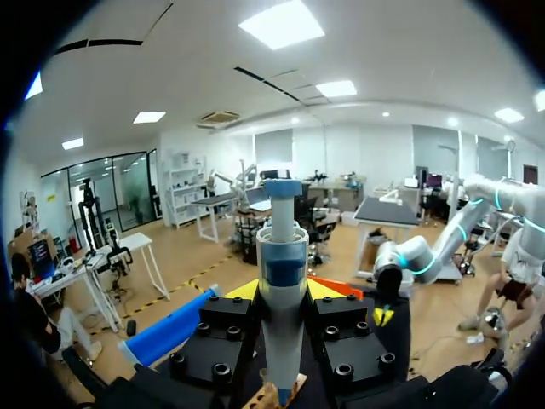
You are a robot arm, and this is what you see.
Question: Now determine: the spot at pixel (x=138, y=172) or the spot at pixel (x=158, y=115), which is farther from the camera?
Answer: the spot at pixel (x=138, y=172)

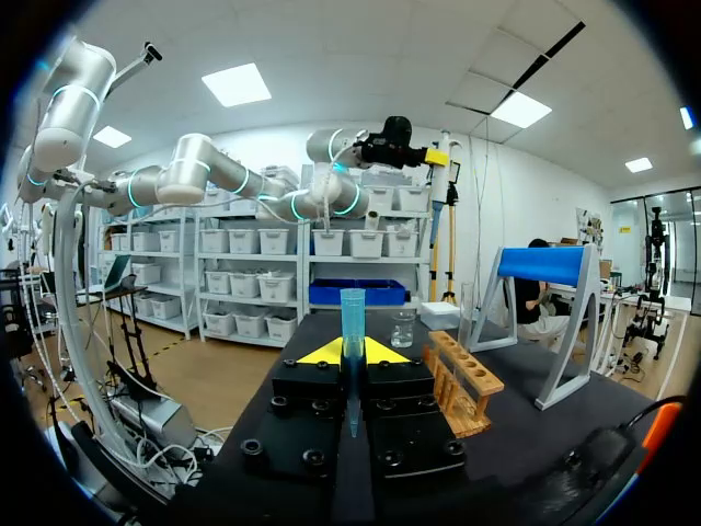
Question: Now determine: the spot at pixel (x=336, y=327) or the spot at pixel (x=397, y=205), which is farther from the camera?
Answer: the spot at pixel (x=397, y=205)

